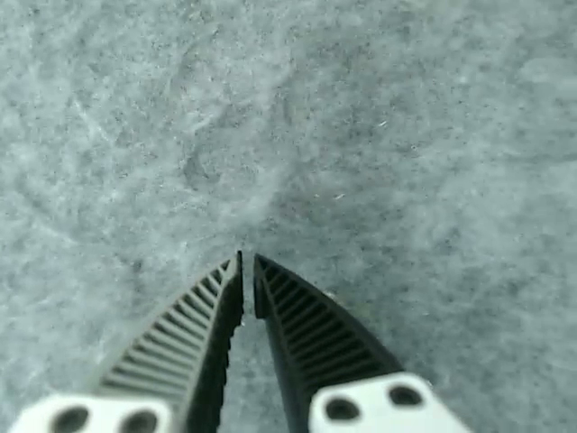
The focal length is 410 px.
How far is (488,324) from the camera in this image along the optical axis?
13.3 centimetres

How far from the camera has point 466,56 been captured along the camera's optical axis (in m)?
0.153

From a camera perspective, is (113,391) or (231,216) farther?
(231,216)

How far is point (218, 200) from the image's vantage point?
0.150 meters

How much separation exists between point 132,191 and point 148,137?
22mm

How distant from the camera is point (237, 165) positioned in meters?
0.152

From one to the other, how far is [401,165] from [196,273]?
0.272ft

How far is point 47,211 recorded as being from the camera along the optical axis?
0.156 m

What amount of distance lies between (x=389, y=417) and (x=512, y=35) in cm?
14.7

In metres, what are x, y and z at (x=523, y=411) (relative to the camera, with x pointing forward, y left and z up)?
(0.127, -0.074, -0.060)

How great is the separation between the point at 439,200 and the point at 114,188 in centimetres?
12.0

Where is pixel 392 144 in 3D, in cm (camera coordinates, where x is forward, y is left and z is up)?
(14.8, -3.8, 2.8)

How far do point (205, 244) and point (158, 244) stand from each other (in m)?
0.018

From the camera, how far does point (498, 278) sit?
13.5cm

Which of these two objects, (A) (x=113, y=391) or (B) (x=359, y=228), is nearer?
(A) (x=113, y=391)

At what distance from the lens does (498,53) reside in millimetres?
151

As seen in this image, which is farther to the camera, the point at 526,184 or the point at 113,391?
the point at 526,184

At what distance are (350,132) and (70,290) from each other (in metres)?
0.118

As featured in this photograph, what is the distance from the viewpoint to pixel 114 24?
0.171m

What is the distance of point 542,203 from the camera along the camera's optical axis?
13.9cm

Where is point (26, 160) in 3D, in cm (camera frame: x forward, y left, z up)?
(16.1, 10.3, 2.4)
